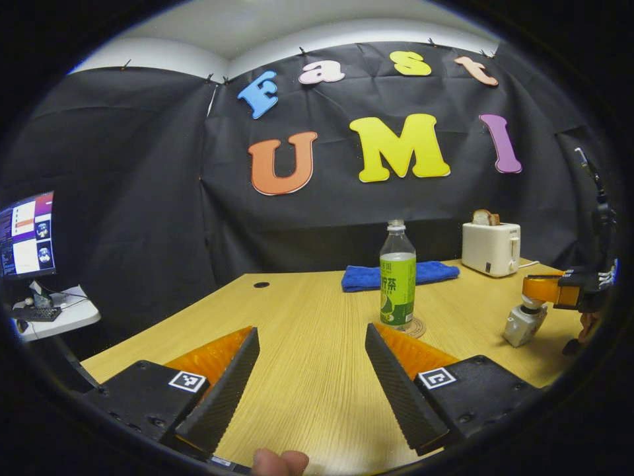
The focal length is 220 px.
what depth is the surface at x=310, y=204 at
690 millimetres.
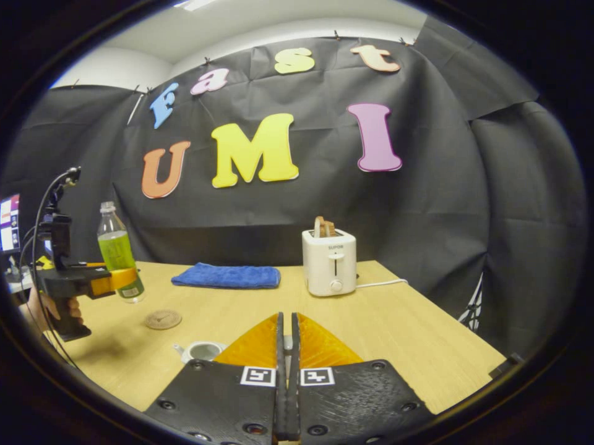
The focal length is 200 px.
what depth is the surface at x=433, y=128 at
583 millimetres.
